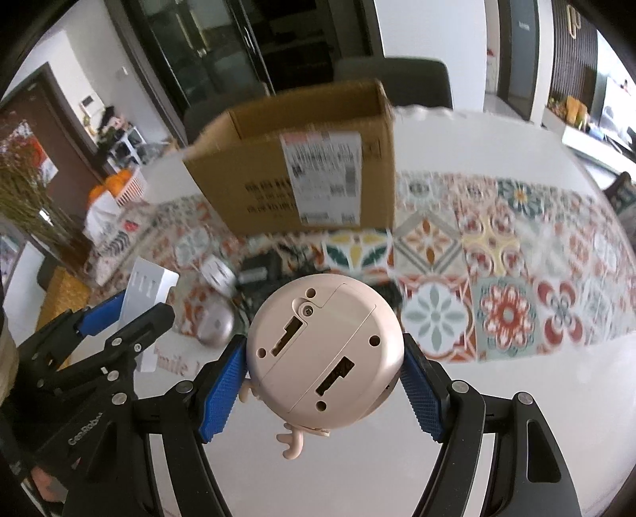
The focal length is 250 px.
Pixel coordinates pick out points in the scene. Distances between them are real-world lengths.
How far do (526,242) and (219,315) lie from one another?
40.9 centimetres

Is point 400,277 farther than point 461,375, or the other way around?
point 400,277

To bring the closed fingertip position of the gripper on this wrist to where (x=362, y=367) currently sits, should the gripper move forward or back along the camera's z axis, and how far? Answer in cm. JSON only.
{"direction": "back", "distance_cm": 4.0}

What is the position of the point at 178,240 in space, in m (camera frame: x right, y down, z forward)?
(-0.266, -0.062, 0.398)

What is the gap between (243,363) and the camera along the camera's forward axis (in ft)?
0.337

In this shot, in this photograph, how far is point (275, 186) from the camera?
0.856ft

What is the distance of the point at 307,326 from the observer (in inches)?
3.89

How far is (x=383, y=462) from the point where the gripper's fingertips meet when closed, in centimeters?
15.9

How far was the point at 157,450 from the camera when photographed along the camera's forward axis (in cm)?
21.0

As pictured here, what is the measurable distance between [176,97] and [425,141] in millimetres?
1848

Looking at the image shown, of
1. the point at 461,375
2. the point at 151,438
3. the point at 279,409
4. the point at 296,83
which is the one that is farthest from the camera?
the point at 296,83

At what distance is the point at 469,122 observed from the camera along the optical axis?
1.384ft

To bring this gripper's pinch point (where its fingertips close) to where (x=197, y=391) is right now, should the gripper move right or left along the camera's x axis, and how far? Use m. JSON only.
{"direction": "left", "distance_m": 0.045}

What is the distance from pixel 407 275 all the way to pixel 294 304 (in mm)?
198

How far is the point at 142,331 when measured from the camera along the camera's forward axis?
11.1 cm

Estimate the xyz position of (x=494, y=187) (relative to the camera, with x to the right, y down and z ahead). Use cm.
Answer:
(28.2, -14.0, 30.8)

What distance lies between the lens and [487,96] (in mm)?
2036

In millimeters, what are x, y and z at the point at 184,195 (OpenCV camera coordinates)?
(-316, -181, 482)

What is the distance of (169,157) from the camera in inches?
26.70

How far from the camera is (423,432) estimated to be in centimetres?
18.2

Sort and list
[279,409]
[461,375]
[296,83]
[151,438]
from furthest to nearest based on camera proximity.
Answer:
[296,83]
[151,438]
[461,375]
[279,409]

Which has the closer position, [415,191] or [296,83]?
[415,191]

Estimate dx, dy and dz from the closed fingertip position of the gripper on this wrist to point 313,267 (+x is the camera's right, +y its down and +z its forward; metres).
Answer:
(-0.010, -0.045, 0.170)

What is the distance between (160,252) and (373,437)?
0.457 m

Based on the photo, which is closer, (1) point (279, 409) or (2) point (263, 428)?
(1) point (279, 409)

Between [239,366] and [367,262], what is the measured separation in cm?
21.8

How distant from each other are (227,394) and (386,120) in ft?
0.756
